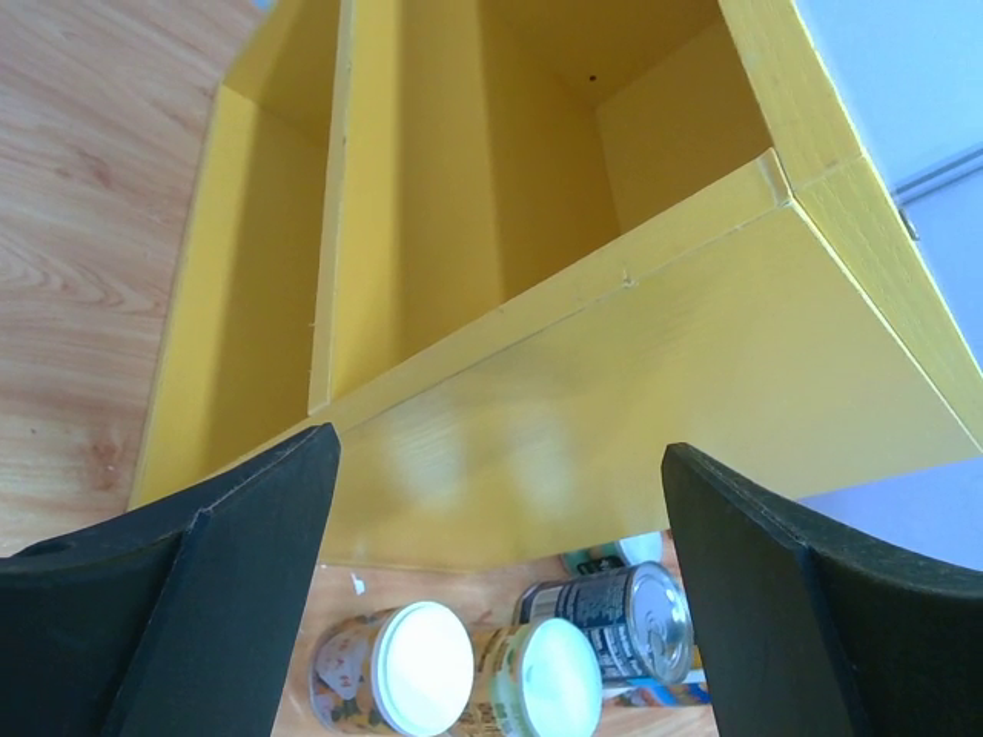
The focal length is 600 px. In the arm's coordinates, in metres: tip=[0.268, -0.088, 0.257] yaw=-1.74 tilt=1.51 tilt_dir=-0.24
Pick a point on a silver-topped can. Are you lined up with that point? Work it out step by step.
Silver-topped can: pixel (630, 610)
Where the gripper would land, going straight down: (143, 603)
Offset right in the picture ~ 0.275 m
Offset up in the picture ~ 0.033 m
Picture right, in the arm's axes = (cos(yaw), sin(yaw)) = (cos(-1.74), sin(-1.74)) = (-0.168, -0.986)
Picture up, in the arm's axes = (-sin(yaw), cos(yaw)) = (0.986, -0.168)
Move = offset right * picture right + offset up * picture up = 0.275 * (-0.168, -0.986) + 0.033 * (0.986, -0.168) = (-0.014, -0.277) m
Target = tip + move = (0.268, -0.088) + (-0.014, -0.277) = (0.254, -0.365) m
Distance to move = sqrt((-0.014)**2 + (-0.277)**2) = 0.277 m
Lined up (within 0.02 m)? 0.277 >= 0.02, so no
